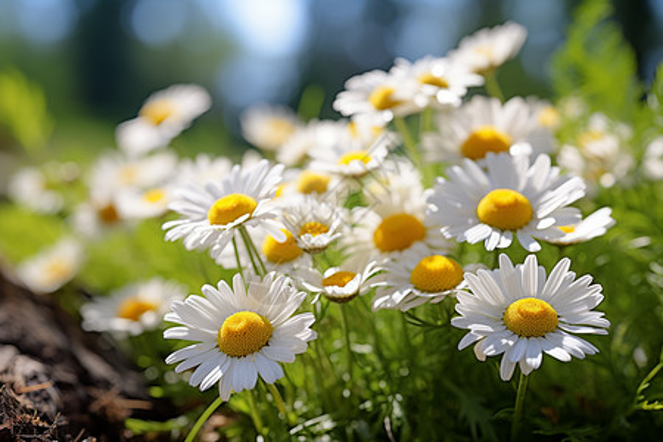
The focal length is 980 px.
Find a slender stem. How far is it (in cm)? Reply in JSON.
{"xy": [346, 336], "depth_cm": 26.8}
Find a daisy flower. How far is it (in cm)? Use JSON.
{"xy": [506, 201], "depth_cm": 26.3}
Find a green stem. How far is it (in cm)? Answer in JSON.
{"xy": [407, 140], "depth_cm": 31.4}
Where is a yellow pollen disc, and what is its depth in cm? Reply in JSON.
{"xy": [504, 209], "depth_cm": 26.2}
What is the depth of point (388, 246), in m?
0.280
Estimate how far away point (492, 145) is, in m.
0.302
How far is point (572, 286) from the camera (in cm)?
24.3
